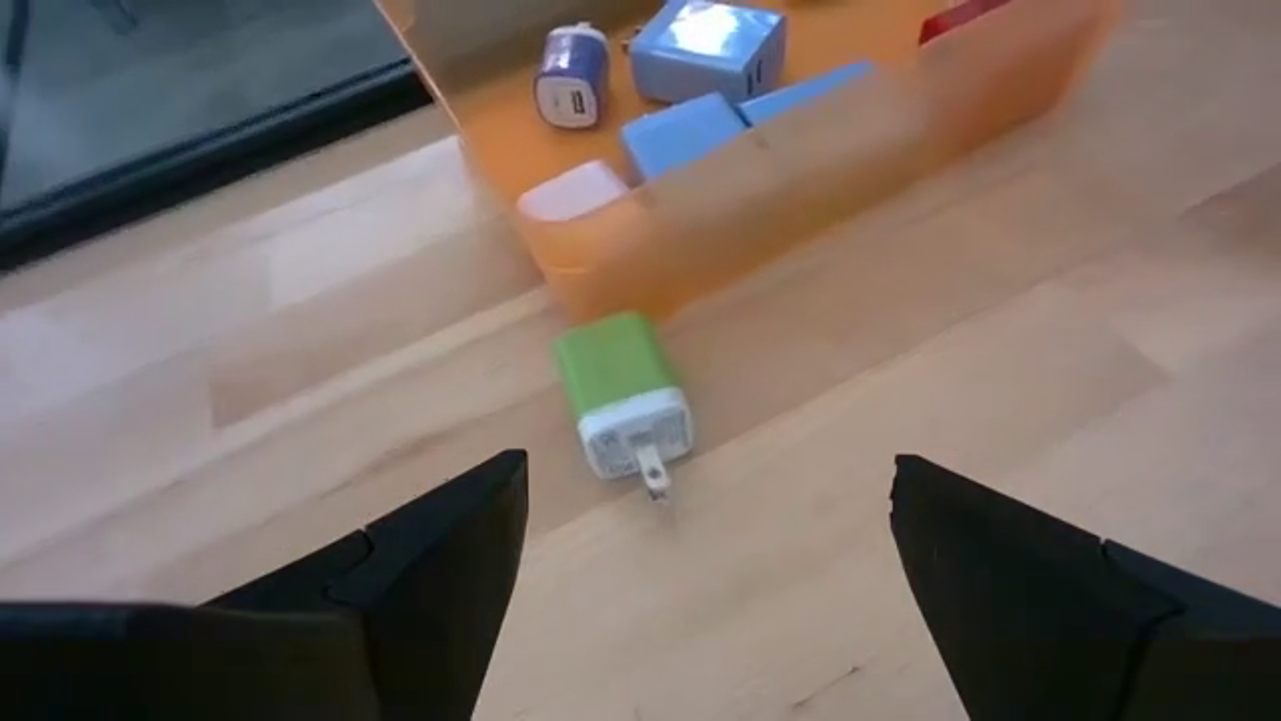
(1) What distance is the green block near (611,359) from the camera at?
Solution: 19.2 cm
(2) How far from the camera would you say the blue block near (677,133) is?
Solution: 24.8 cm
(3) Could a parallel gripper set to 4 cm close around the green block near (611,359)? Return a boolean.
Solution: True
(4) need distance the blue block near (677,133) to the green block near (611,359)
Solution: 10.6 cm
